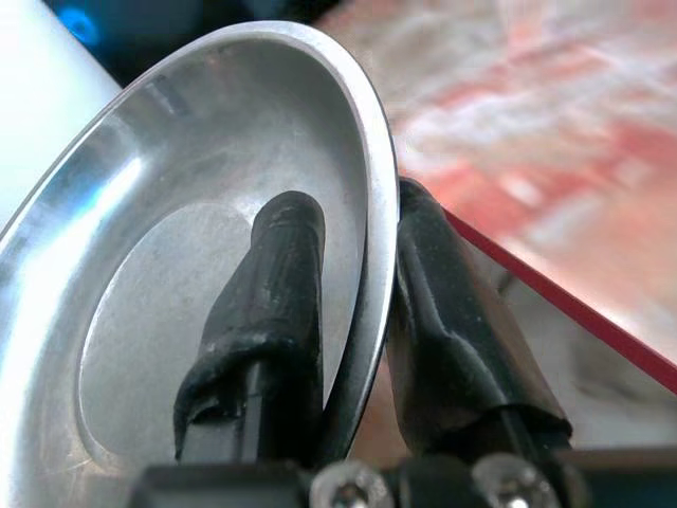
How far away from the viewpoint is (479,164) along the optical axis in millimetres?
221

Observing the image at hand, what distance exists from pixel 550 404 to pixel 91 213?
197mm

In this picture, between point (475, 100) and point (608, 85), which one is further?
point (475, 100)

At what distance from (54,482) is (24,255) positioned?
0.329ft

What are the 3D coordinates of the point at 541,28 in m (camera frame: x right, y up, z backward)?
(0.146, 0.159, -0.304)

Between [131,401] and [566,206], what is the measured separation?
177mm

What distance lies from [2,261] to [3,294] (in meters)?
0.015

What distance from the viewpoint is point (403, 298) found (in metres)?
0.063

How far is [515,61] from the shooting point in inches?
11.23

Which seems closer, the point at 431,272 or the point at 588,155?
the point at 431,272

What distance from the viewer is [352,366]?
0.218 feet

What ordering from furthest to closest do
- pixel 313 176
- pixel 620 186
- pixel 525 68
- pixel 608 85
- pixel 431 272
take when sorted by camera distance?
1. pixel 525 68
2. pixel 608 85
3. pixel 620 186
4. pixel 313 176
5. pixel 431 272

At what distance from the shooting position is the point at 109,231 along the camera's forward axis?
19.0 centimetres

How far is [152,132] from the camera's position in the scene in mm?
183

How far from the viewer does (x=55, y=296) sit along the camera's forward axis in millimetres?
186

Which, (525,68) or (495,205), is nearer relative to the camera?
(495,205)

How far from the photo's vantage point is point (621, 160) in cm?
17.4

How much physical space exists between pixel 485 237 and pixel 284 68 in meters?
0.107

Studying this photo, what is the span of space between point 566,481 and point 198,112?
0.166 meters

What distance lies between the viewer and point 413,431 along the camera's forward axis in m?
0.064

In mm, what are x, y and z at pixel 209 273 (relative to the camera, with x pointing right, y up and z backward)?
(-44, -8, -146)

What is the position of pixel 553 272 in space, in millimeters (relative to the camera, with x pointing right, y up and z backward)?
(78, -9, -152)

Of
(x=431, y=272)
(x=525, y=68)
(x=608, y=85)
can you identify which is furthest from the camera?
(x=525, y=68)
